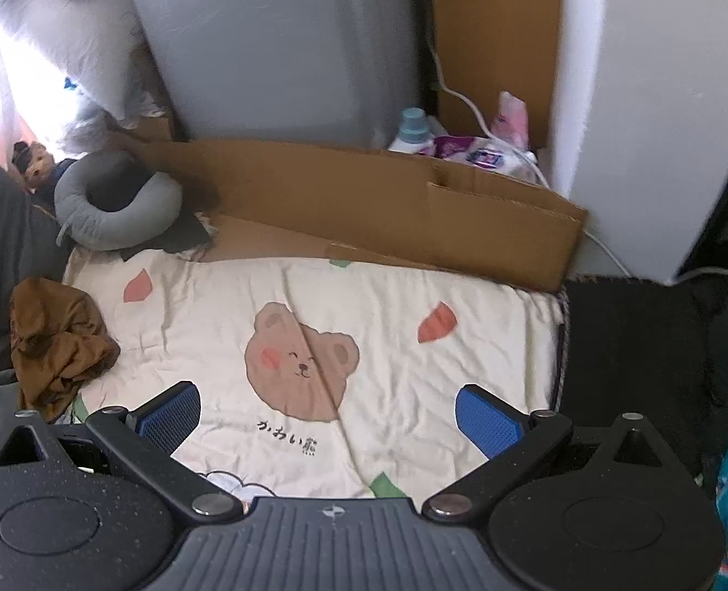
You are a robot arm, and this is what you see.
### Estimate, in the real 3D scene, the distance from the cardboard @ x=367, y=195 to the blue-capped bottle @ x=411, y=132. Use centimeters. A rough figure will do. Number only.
13

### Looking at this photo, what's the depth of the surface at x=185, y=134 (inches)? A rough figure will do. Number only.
30

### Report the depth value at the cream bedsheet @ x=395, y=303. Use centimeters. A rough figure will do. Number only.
68

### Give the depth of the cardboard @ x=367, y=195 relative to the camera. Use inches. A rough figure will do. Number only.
26

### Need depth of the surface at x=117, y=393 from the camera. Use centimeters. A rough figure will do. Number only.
62

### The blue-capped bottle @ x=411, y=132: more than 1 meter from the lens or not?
no

